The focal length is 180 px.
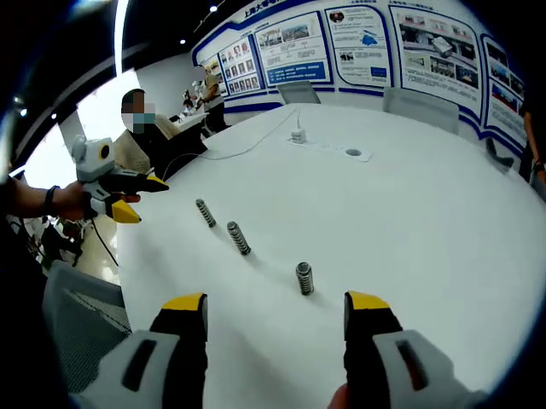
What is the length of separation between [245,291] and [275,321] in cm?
5.5

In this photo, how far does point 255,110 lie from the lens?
2.96 metres

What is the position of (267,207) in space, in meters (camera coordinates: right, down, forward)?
(-0.016, -0.006, 0.317)

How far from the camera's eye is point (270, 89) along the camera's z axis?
2.40 m

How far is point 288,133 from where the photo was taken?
1.923 ft

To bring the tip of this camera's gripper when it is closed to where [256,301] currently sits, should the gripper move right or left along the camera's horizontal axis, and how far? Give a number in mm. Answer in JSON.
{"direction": "left", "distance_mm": 28}

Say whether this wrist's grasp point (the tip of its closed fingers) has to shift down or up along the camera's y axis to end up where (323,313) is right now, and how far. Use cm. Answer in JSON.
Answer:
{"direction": "down", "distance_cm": 5.1}

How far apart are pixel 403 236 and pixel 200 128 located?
69.4 cm

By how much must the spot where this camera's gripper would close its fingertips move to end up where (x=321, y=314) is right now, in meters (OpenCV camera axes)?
(0.045, 0.052, 0.043)

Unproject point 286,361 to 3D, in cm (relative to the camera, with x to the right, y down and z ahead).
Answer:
(1.0, 15.4, 13.5)

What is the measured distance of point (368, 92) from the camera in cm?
149.3

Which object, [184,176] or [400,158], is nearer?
[400,158]

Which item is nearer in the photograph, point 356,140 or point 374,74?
point 356,140

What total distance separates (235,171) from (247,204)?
14.9 cm

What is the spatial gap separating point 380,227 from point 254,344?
0.23m

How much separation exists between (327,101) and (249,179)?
2.18m

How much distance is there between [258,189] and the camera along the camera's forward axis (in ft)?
1.19

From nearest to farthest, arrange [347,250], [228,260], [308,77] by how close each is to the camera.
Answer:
[347,250] < [228,260] < [308,77]

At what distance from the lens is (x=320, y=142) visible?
1.581ft

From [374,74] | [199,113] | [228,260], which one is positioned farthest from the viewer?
[199,113]

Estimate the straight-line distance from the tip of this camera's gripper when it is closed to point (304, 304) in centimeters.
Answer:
7.6

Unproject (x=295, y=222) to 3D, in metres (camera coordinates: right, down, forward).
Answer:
(0.030, 0.019, 0.278)

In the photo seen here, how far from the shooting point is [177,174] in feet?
1.78

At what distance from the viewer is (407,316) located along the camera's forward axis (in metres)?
0.13

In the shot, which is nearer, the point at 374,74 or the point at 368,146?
the point at 368,146

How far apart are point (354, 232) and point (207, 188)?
339 mm

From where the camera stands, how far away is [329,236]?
0.804 feet
